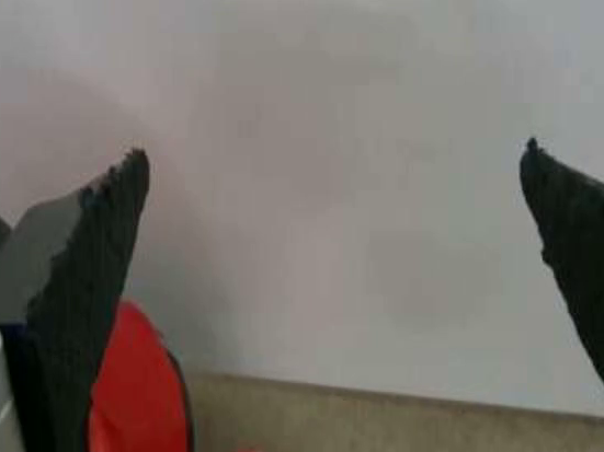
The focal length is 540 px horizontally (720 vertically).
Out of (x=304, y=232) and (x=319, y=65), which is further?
(x=304, y=232)

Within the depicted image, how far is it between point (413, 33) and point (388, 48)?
0.02m

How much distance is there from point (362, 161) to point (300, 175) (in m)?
0.05

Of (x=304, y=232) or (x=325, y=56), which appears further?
(x=304, y=232)

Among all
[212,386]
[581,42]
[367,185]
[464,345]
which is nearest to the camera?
[581,42]

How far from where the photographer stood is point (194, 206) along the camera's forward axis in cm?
47.3

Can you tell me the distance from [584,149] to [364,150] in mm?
158

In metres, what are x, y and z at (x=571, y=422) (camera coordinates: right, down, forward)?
(0.269, 0.147, 0.546)

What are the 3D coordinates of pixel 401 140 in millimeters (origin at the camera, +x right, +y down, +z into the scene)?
(75, -49, 405)

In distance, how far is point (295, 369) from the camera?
56.6cm

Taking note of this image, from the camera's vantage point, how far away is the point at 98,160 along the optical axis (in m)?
0.47

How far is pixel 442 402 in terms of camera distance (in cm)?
56.4

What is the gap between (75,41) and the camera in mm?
406

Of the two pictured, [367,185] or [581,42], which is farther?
[367,185]

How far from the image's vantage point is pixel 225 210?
47.0 cm

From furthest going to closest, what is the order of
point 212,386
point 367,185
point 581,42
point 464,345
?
1. point 212,386
2. point 464,345
3. point 367,185
4. point 581,42

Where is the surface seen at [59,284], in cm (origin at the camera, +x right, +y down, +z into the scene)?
(-3.7, 0.7, 8.1)

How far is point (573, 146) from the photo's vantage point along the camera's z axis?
38.5 centimetres

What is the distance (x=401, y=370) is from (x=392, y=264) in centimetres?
11.0

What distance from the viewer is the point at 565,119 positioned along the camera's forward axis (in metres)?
0.38

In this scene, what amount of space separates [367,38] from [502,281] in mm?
204

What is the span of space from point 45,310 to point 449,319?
45.2 centimetres

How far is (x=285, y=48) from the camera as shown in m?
0.38
